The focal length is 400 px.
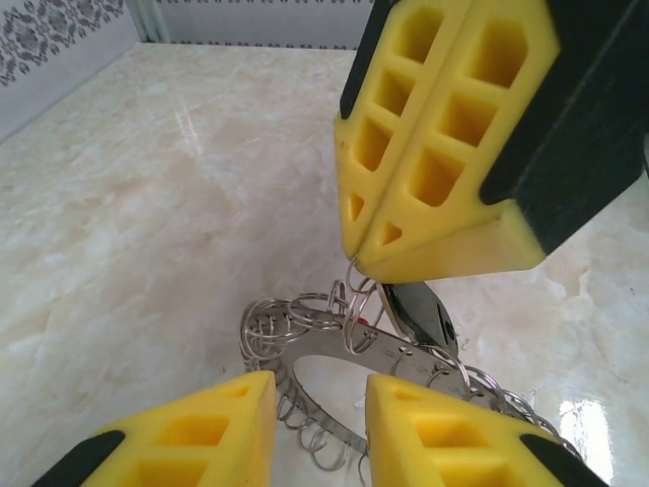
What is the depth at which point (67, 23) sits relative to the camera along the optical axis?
1.943 feet

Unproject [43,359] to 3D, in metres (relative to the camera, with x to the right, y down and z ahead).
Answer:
(-0.199, 0.082, 0.285)

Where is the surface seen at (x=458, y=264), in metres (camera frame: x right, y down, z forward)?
(0.031, 0.004, 0.087)

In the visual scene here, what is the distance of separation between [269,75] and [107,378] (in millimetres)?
433

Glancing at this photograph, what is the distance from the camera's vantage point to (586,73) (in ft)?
0.186

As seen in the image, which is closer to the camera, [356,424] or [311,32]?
[356,424]

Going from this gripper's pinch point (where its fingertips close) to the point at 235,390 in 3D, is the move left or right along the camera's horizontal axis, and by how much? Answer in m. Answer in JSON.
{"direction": "left", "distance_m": 0.018}

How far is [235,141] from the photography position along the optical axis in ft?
1.466

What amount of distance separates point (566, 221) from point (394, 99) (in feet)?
0.150

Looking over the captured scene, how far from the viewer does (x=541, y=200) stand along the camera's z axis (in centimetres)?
7.1

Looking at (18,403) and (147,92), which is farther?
(147,92)

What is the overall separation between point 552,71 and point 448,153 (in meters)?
0.021

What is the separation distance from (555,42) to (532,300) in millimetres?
255

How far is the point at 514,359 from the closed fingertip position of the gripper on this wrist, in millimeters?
204

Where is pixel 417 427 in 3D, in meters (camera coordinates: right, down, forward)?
(0.018, 0.032, 0.071)

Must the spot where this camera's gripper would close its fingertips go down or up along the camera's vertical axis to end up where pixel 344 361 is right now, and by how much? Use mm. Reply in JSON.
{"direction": "down", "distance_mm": 41}

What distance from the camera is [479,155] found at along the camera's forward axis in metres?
0.070

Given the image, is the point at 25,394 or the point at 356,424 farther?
the point at 25,394

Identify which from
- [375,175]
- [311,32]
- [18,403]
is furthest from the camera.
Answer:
[311,32]

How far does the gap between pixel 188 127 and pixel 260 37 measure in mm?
304

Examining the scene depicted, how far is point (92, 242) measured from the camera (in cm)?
36.1

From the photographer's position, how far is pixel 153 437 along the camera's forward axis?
0.064 metres

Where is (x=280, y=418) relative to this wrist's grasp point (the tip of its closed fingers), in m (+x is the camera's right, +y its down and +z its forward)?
(-0.023, 0.070, 0.147)

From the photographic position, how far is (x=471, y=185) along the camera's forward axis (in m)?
0.071

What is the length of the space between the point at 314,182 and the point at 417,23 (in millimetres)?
303

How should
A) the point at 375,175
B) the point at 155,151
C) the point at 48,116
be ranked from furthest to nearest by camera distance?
the point at 48,116
the point at 155,151
the point at 375,175

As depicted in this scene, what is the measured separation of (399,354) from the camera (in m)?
0.121
